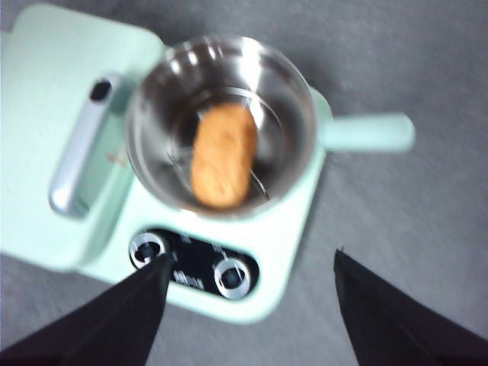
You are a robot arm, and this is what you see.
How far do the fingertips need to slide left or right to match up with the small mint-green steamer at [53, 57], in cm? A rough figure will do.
19 cm left, approximately.
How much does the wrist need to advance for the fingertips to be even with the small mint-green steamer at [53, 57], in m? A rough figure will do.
About 0.26 m.
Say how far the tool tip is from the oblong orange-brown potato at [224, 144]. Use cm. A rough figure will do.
It measures 16 cm.
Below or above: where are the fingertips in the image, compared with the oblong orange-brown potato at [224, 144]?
In the image, the fingertips are below the oblong orange-brown potato at [224, 144].
